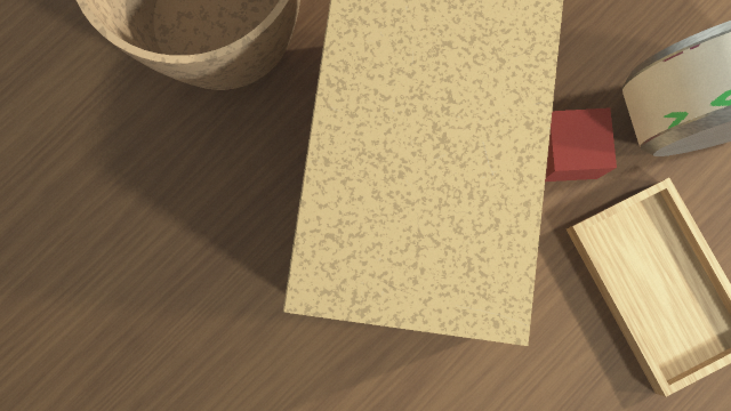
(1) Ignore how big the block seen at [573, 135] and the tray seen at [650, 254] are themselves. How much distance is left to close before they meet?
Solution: 14 millimetres
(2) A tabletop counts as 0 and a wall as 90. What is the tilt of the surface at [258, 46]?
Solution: 85°
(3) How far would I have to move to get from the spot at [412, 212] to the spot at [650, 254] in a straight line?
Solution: 144 millimetres
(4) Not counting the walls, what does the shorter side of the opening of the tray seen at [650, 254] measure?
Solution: 42 millimetres
